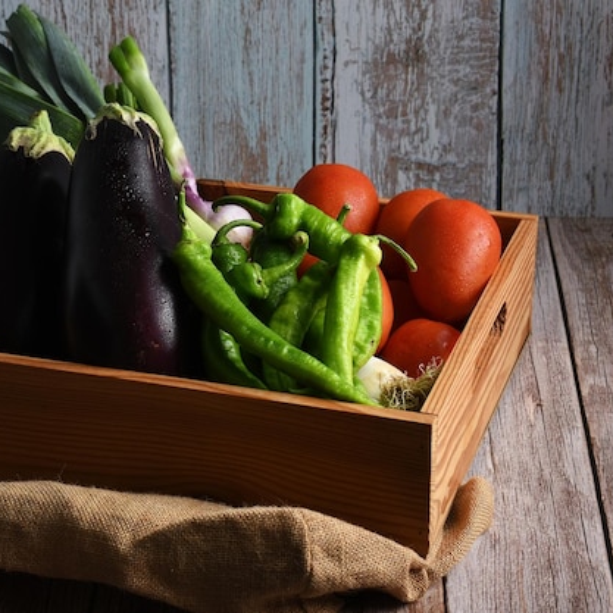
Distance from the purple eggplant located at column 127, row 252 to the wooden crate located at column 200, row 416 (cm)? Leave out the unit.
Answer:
12
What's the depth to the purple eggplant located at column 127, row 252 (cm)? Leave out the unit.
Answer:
132
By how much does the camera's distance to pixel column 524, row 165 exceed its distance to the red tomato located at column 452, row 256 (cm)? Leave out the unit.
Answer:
42
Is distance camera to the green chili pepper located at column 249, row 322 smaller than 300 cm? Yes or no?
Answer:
Yes.
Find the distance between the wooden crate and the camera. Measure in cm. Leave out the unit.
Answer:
129
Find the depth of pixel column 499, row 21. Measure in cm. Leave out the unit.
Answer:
179
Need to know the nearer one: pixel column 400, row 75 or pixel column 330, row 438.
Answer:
pixel column 330, row 438
